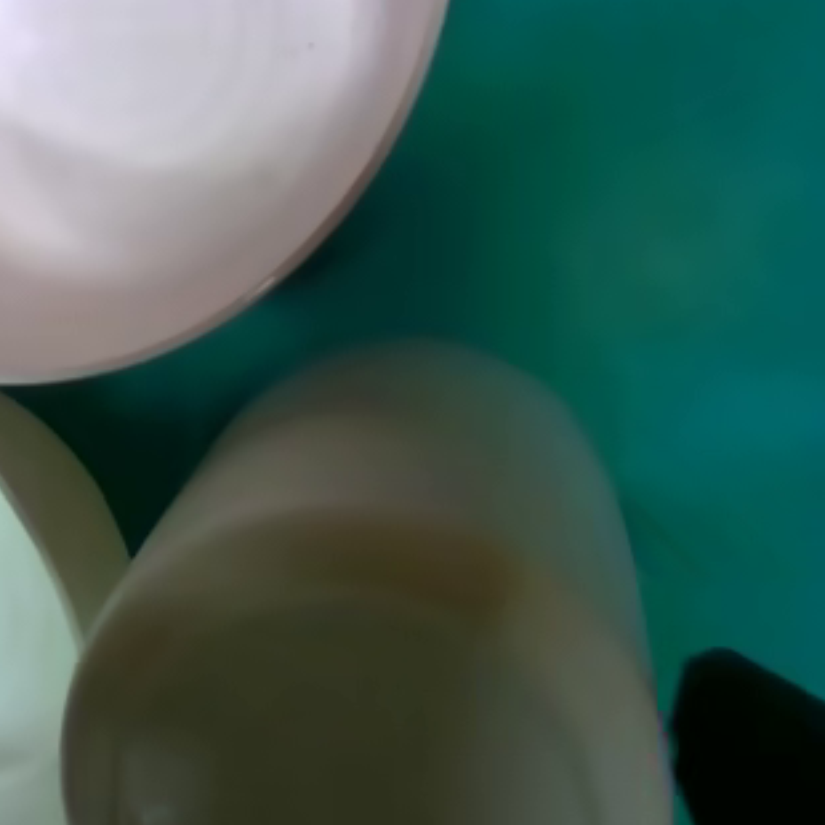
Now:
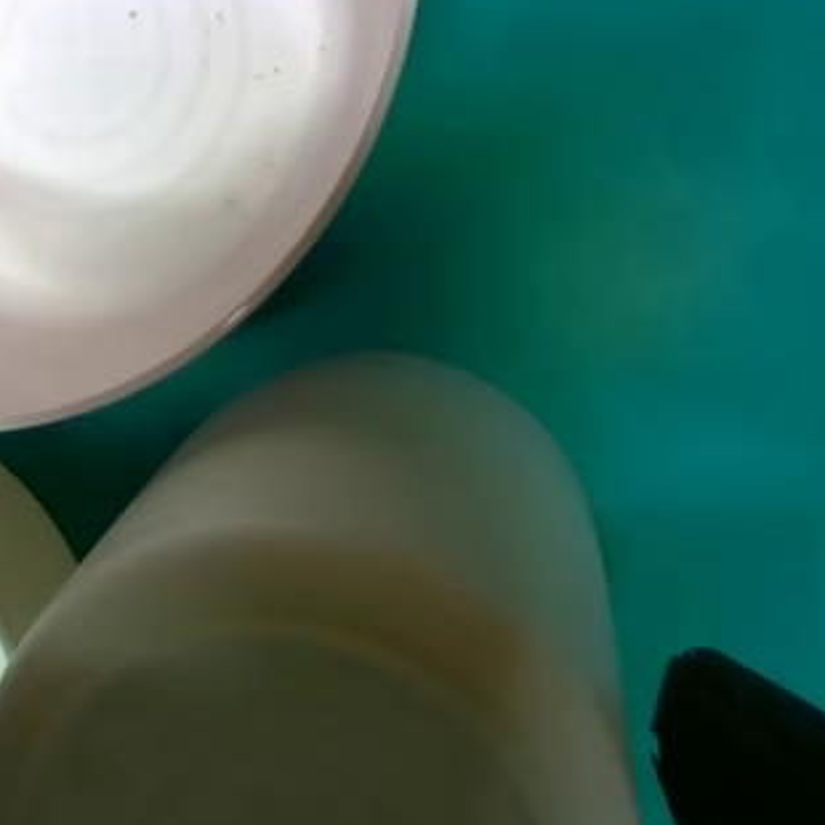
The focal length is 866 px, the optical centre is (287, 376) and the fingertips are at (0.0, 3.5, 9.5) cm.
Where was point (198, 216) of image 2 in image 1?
[232, 186]
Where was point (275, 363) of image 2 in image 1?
[308, 346]
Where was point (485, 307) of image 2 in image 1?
[507, 286]
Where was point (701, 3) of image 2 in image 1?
out of view
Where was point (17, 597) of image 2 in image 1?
[70, 550]
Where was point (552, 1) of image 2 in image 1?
out of view
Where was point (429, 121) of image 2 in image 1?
[456, 100]
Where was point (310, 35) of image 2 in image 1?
[344, 12]
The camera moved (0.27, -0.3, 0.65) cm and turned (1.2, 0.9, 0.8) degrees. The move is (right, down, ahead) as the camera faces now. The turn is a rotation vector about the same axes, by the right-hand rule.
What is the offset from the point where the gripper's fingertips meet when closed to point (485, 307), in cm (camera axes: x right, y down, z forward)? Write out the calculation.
Same point in image 1: (507, 286)
Lens distortion: small
Without the rotation = (507, 286) rotated by (-1.2, -0.9, -0.8) degrees = (491, 302)
Parallax in x = 491 - 485 = 6 px, too small to triangulate
Estimated depth ≈ 14.6 cm
Right of the camera = (x - centre x) * depth / focal length = (485 - 287) * 14.6 / 866 = 3.3 cm
Down from the camera = (y - centre y) * depth / focal length = (307 - 376) * 14.6 / 866 = -1.2 cm
From the fingertips = (right, down, depth) - fingertips = (3.3, -1.2, 14.6) - (0.0, 3.5, 9.5) = (3.3, -4.7, 5.1) cm
Between the fingers? no
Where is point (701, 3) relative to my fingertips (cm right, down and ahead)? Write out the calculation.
Same point in image 1: out of view, so can't triangulate
Estimated depth ≈ 13.6 cm
Right of the camera = (x - centre x) * depth / focal length = (701 - 287) * 13.6 / 866 = 6.5 cm
Down from the camera = (y - centre y) * depth / focal length = (3 - 376) * 13.6 / 866 = -5.9 cm
From the fingertips = (right, down, depth) - fingertips = (6.5, -5.9, 13.6) - (0.0, 3.5, 9.5) = (6.5, -9.4, 4.1) cm
Between the fingers? no
